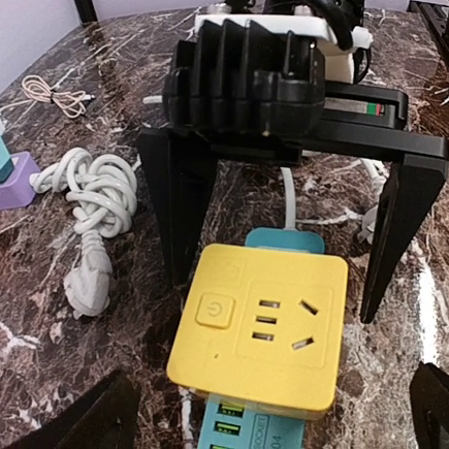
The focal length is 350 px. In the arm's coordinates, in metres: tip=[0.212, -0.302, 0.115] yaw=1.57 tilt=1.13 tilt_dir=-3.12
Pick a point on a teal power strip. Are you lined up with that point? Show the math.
Teal power strip: pixel (230, 427)
Going straight down, the gripper lands at: (277, 398)
Gap right in the image ≈ -0.025 m
Gap up in the image ≈ -0.005 m
Image right, in the arm's axes = (cos(yaw), sin(yaw)) = (cos(1.57), sin(1.57)) = (0.001, 1.000)
Image up, in the arm's axes = (-sin(yaw), cos(yaw)) = (-1.000, 0.001)
Move = gap right × image right + gap up × image up = -0.025 × (0.001, 1.000) + (-0.005) × (-1.000, 0.001) = (0.005, -0.025) m
Goal = tip + move = (0.212, -0.302) + (0.005, -0.025) = (0.217, -0.327) m
Distance to move = √(0.005² + (-0.025)²) = 0.025 m
Lined up (within 0.02 m)? 0.025 ≥ 0.02, so no
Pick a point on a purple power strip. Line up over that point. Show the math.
Purple power strip: pixel (14, 193)
Going straight down, the gripper lands at: (277, 398)
Gap right in the image ≈ -0.247 m
Gap up in the image ≈ 0.170 m
Image right, in the arm's axes = (cos(yaw), sin(yaw)) = (cos(1.57), sin(1.57)) = (0.001, 1.000)
Image up, in the arm's axes = (-sin(yaw), cos(yaw)) = (-1.000, 0.001)
Move = gap right × image right + gap up × image up = -0.247 × (0.001, 1.000) + 0.170 × (-1.000, 0.001) = (-0.170, -0.247) m
Goal = tip + move = (0.212, -0.302) + (-0.170, -0.247) = (0.042, -0.549) m
Distance to move = √((-0.170)² + (-0.247)²) = 0.300 m
Already lined up (within 0.02 m)? 0.300 ≥ 0.02, so no
